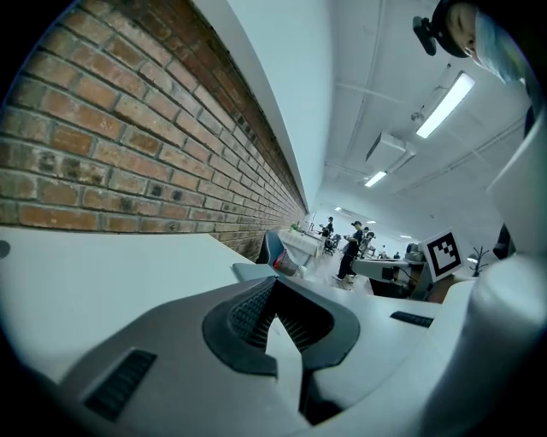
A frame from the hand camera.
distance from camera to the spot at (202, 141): 405 millimeters
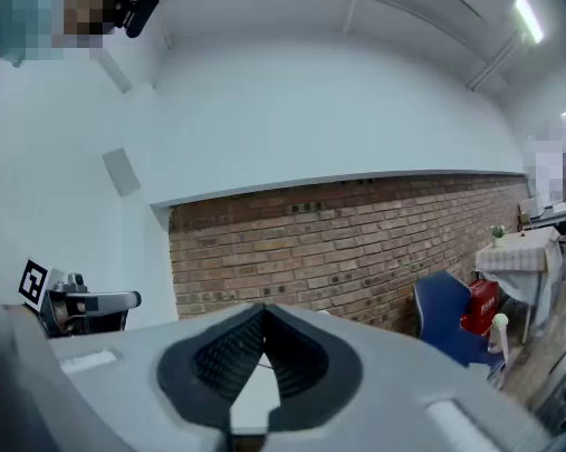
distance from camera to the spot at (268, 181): 794 millimeters
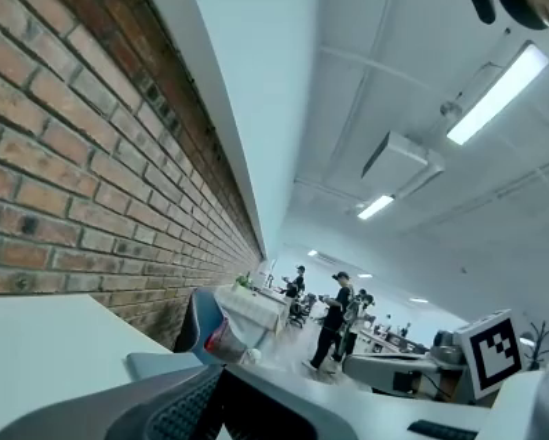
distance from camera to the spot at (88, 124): 318 millimeters
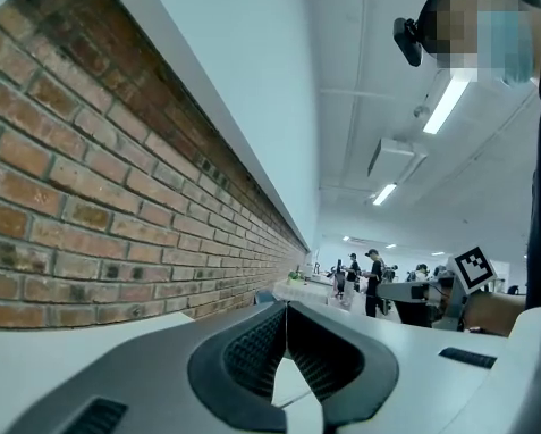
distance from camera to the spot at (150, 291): 462 millimeters
